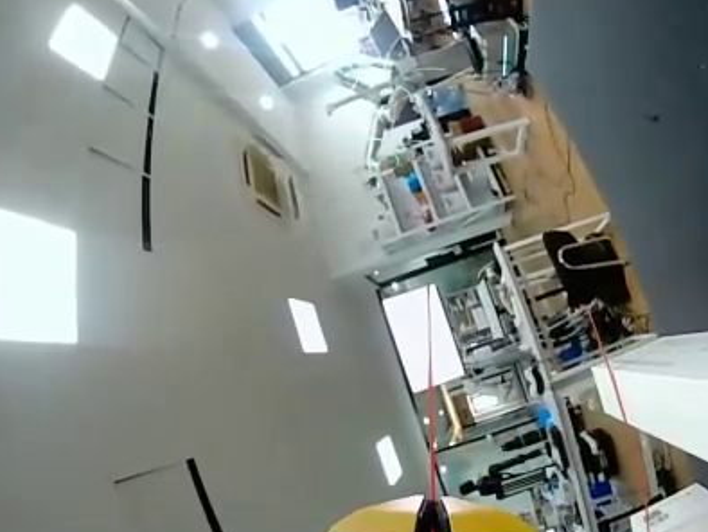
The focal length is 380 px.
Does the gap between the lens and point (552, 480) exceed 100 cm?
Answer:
Yes
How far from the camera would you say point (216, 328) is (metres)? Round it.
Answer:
2.55 m
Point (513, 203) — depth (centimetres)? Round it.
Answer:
424 cm
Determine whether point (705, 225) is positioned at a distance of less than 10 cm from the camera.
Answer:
No
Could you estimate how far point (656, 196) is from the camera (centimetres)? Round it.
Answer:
29 cm
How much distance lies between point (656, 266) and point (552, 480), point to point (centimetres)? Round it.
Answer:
191 cm
